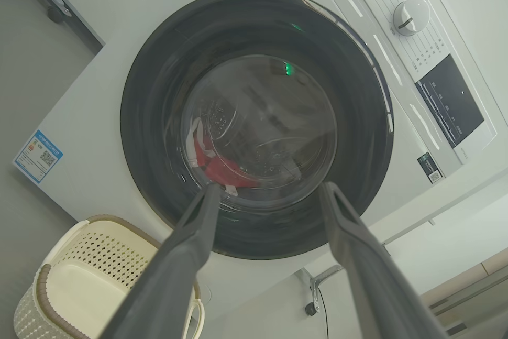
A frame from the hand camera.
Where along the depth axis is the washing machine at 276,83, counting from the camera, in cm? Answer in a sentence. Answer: Looking through the camera, the washing machine at 276,83 is about 38.7 centimeters away.
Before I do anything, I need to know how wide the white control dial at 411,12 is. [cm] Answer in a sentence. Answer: The real width of the white control dial at 411,12 is roughly 5.2 centimeters.
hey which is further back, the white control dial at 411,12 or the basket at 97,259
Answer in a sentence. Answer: For the white control dial at 411,12 versus the basket at 97,259, the deeper object is the basket.
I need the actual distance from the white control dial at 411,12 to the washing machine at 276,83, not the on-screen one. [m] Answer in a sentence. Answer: As the crow flies, the white control dial at 411,12 to the washing machine at 276,83 is 0.195 meters.
